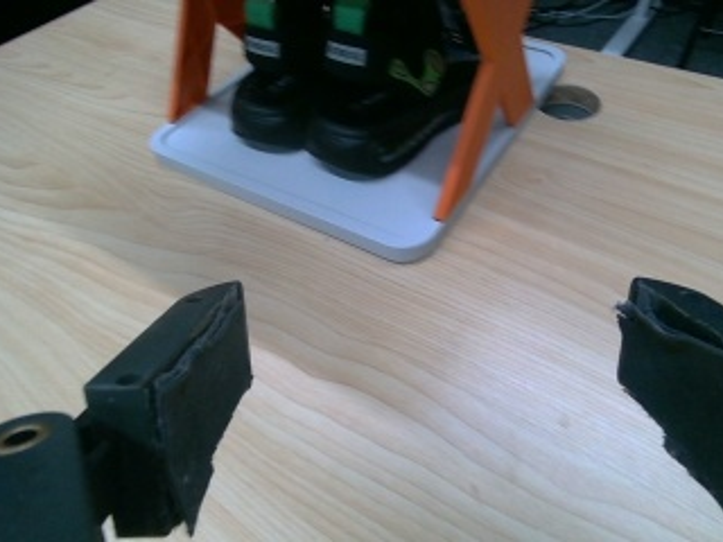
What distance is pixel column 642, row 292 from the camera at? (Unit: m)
roughly 0.084 metres

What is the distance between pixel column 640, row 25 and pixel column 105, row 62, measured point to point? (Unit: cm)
roughly 177.2 centimetres

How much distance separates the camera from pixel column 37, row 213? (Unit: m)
roughly 0.359 metres

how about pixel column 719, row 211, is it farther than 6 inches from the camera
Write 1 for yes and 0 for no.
1

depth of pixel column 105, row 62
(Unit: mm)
roughly 494 millimetres

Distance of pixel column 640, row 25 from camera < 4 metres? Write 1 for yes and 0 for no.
1

